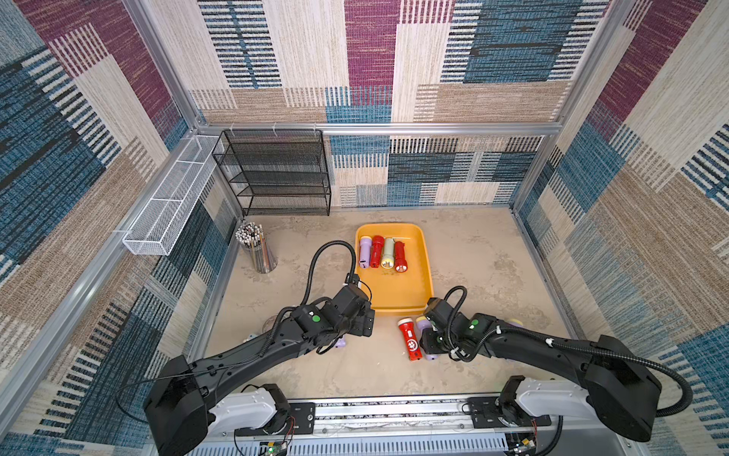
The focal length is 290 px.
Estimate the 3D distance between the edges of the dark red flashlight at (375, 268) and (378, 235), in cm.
13.0
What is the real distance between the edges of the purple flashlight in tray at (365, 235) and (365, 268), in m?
0.131
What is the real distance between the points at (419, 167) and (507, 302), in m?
0.574
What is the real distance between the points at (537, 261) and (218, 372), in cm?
111.3
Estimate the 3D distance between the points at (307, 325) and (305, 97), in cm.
69.4
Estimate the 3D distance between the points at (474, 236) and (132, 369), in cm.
112.6
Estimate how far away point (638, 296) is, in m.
0.706
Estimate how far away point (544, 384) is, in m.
0.593
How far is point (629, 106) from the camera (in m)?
0.715
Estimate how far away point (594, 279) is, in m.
0.847
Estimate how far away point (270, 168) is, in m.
1.104
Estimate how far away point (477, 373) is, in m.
0.818
